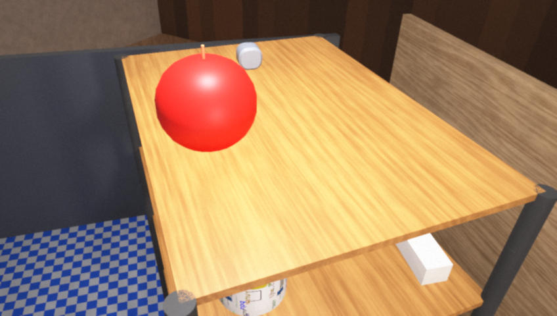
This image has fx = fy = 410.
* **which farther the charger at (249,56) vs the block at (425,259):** the charger
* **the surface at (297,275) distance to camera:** 40.2cm
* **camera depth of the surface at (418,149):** 35.6cm
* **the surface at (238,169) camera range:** 32.4cm
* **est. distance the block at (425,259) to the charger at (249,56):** 29.2cm
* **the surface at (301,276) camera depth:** 40.1cm
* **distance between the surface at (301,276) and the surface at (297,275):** 0.5cm
